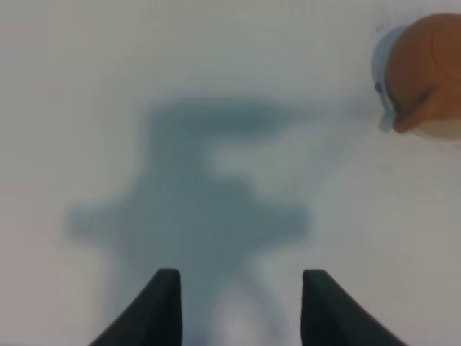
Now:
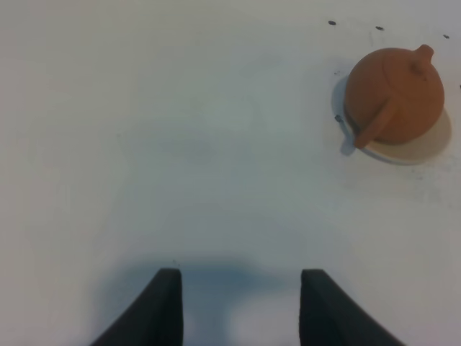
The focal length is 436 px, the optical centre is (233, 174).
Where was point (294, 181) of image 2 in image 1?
[328, 170]
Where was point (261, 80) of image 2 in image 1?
[290, 40]
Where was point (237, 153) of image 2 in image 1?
[266, 139]
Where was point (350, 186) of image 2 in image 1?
[388, 172]
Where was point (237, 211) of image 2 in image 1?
[267, 209]
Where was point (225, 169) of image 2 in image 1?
[254, 160]
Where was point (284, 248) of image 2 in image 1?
[317, 248]
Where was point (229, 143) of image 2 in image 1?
[257, 128]
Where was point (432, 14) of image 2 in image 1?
out of view
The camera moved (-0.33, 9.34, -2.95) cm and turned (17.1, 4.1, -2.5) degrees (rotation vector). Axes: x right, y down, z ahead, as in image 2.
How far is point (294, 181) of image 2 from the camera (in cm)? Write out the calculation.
In image 1: (328, 170)
Lens distortion: small
Corrected for the turn = (328, 170) rotated by (-17.1, -4.1, 2.5) degrees = (296, 307)
Parallax in y = 307 - 181 = 126 px
Pixels from centre = 307 - 174 = 133 px
Depth = (focal length × move down - pixels from centre × move ahead) / parallax = (436 × 9.34 - 133 × (-2.95)) / 126 = (4072.24 - (-392.35)) / 126 = 4464.59 / 126 = 35.4 cm
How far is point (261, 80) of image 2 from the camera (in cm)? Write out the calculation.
In image 1: (290, 40)
Lens distortion: small
Corrected for the turn = (290, 40) rotated by (-17.1, -4.1, 2.5) degrees = (259, 176)
Parallax in y = 176 - 80 = 96 px
Pixels from centre = 176 - 174 = 2 px
Depth = (focal length × move down - pixels from centre × move ahead) / parallax = (436 × 9.34 - 2 × (-2.95)) / 96 = (4072.24 - (-5.9)) / 96 = 4078.14 / 96 = 42.5 cm
